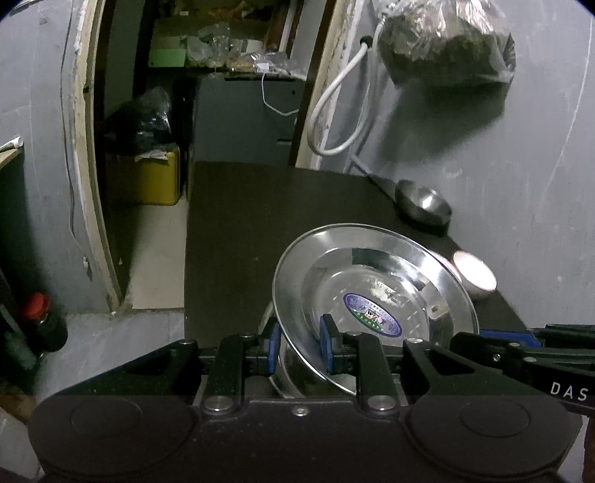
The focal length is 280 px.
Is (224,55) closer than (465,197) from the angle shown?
No

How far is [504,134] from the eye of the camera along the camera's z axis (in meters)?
0.365

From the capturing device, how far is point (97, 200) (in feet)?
2.397

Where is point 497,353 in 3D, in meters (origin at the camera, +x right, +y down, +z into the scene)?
(0.111, 0.054, 0.121)

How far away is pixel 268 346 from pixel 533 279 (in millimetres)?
460

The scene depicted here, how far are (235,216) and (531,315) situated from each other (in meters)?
0.507

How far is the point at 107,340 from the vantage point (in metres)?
0.890

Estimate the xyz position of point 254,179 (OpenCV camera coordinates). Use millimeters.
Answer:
(-86, -146, 503)

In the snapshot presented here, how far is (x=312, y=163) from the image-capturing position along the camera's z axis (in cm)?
87.8

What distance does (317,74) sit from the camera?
2.367ft

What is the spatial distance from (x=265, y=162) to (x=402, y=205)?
85.0 centimetres

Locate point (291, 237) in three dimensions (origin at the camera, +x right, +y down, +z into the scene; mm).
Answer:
(-13, -27, 381)

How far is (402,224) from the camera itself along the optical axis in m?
0.499

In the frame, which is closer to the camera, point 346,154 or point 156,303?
point 346,154

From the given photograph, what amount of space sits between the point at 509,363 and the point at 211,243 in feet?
1.062

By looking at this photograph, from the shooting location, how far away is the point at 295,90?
1030mm

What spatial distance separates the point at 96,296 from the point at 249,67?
1.205 metres

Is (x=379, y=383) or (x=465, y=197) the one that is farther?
(x=465, y=197)

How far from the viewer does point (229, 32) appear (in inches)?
53.65

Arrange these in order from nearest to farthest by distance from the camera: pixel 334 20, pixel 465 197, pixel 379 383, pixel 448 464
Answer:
1. pixel 448 464
2. pixel 379 383
3. pixel 465 197
4. pixel 334 20

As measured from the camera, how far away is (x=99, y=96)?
1.898 feet

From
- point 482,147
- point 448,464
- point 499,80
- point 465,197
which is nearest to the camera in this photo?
point 448,464

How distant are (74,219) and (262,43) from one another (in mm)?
1619
